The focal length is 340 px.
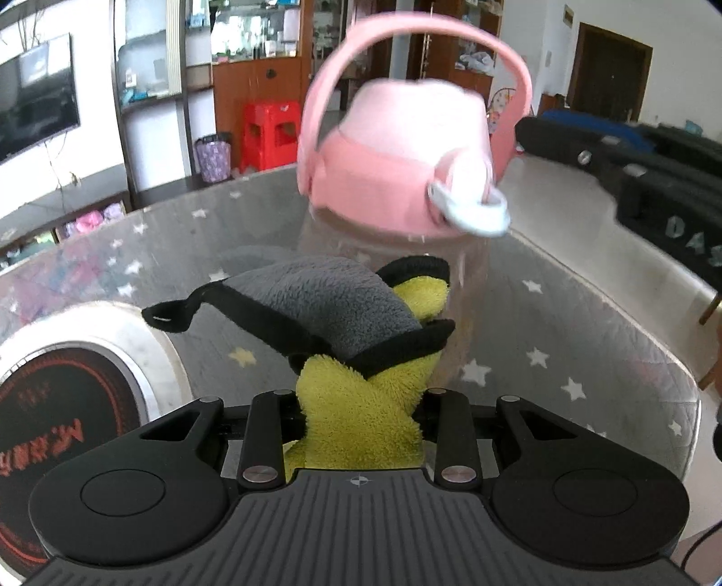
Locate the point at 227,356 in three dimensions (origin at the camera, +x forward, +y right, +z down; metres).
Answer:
(0.254, -0.106, 0.047)

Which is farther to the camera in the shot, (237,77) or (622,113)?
(622,113)

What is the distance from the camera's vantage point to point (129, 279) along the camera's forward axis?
0.312 metres

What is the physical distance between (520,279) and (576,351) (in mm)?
110

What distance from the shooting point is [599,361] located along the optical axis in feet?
0.888

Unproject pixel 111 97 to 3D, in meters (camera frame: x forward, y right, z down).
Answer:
(1.316, -1.460, -1.174)

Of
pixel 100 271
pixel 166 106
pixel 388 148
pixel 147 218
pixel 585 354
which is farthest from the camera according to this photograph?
pixel 166 106

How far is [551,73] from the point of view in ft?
9.670

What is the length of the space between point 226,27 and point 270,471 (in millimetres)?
2567

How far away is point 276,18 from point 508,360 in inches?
105.27

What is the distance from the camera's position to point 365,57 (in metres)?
4.109

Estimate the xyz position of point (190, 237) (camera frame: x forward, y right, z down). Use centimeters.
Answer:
(37.4, -20.7, -7.3)

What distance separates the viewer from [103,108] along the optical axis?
132.4 centimetres

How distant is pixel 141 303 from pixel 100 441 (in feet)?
0.488

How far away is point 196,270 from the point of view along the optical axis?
1.084ft

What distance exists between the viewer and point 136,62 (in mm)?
1124

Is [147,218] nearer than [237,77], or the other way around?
[147,218]

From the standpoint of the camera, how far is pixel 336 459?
0.087 meters

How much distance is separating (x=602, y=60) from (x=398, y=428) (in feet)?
16.867

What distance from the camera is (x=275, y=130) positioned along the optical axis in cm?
186.7

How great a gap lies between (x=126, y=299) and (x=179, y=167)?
198.4 cm

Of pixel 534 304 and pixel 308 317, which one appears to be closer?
pixel 308 317

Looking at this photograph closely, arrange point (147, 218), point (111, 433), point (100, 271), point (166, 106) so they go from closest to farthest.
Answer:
point (111, 433)
point (100, 271)
point (147, 218)
point (166, 106)
